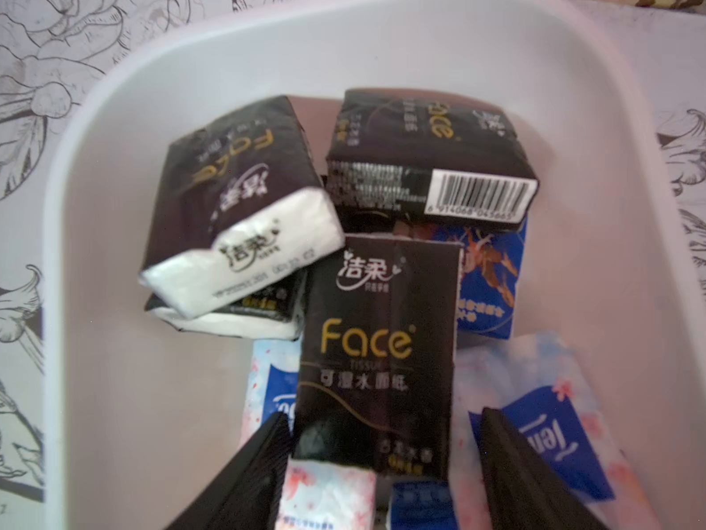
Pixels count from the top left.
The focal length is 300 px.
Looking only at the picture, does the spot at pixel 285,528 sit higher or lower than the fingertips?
lower

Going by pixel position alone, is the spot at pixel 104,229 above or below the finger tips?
above

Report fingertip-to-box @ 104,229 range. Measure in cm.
10.2

